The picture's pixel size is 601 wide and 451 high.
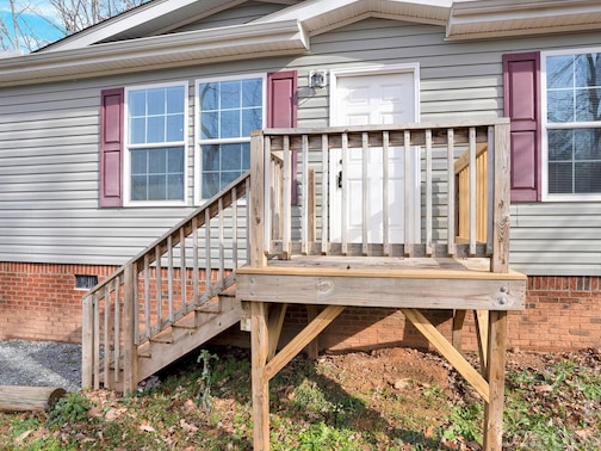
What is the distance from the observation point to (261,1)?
462 cm

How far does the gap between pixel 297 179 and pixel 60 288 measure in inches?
141

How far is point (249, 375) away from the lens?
12.0 feet

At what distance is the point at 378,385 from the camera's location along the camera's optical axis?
3.30 meters

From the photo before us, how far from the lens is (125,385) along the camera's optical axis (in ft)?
11.5

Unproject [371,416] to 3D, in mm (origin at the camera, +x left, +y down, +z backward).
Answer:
(-570, 1511, -2885)

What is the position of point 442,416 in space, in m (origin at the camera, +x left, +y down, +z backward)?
(-1.12, 1.49, -2.81)

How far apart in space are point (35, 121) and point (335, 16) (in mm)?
4311

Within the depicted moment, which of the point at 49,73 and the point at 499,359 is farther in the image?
the point at 49,73

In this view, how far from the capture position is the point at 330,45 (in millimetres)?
4102

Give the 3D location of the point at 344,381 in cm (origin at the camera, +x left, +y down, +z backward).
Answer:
(-42, 146, -344)

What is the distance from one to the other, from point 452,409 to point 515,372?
2.83ft

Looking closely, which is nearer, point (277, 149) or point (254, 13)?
point (277, 149)

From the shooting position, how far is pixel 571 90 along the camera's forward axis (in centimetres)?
350

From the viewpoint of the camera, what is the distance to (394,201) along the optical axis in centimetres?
403

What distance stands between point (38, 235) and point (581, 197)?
6655 millimetres

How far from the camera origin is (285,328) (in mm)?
4300

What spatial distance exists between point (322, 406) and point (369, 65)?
349 centimetres

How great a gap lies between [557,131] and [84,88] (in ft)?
18.9

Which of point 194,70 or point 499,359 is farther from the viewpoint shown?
point 194,70

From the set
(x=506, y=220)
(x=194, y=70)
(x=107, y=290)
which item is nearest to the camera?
(x=506, y=220)

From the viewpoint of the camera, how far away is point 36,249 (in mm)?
5257

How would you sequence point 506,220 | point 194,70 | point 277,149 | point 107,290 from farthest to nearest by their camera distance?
point 194,70
point 107,290
point 277,149
point 506,220
